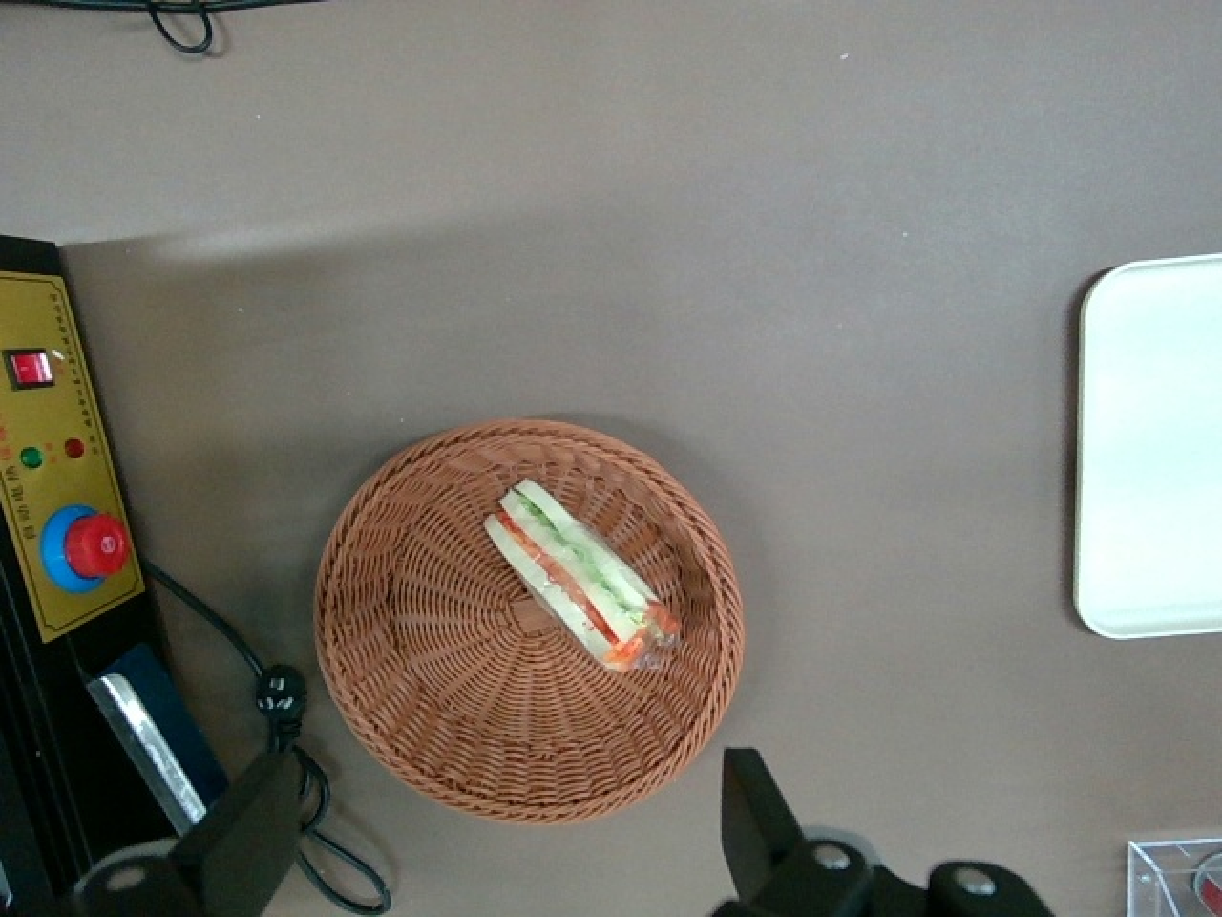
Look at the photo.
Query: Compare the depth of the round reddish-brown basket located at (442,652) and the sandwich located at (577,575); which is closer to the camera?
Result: the sandwich
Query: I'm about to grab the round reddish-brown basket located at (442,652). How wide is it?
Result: Just about 0.29 m.
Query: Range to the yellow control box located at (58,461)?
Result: It's about 0.48 m away.
